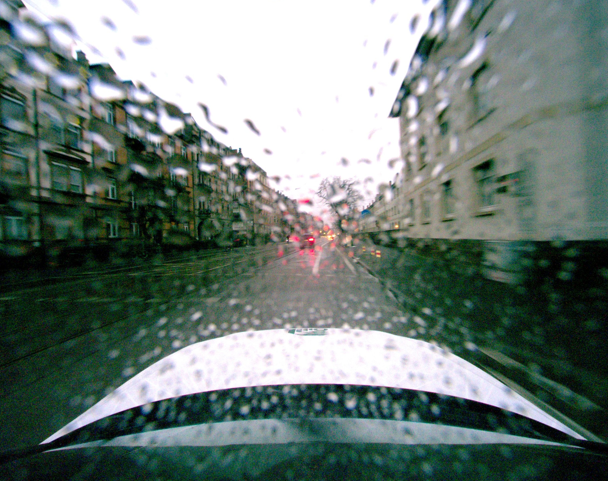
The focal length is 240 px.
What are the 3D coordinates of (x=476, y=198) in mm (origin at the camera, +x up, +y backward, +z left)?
(1432, -8316, -5916)

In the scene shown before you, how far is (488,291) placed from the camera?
582 cm

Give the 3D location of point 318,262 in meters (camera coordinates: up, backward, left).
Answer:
(-1.20, -13.78, -0.82)

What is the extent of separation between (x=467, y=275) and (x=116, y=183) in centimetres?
2922

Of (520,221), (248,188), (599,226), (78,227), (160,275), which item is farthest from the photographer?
(248,188)

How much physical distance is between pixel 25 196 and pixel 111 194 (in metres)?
7.05

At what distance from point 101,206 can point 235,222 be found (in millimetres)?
20775

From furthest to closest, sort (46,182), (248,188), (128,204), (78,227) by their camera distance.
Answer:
(248,188), (128,204), (78,227), (46,182)

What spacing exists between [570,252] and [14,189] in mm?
27725

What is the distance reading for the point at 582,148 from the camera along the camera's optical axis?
17.4 ft

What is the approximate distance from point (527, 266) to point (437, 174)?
21.6ft

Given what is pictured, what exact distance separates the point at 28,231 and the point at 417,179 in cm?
2626

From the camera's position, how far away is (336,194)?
118ft

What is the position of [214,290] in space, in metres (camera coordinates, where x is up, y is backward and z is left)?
(-1.41, -6.97, 2.56)

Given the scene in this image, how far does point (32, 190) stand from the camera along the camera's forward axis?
17149 mm

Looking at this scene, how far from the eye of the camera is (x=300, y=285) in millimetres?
7682

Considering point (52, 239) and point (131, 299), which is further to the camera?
point (52, 239)

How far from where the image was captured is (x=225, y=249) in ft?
109

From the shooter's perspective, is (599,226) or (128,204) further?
(128,204)

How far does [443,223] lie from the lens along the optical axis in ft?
35.9

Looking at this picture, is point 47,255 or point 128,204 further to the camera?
point 128,204

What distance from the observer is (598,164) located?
202 inches

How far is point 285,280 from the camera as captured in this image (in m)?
8.43
